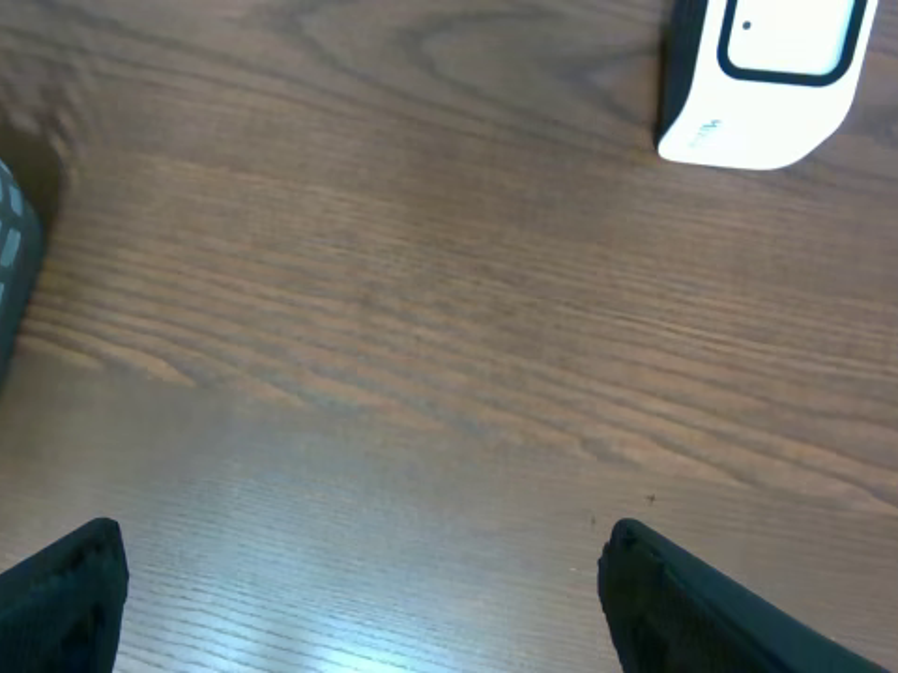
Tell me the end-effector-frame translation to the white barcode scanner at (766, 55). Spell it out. Right twenty-two centimetres; up seven centimetres; forward twenty-nine centimetres
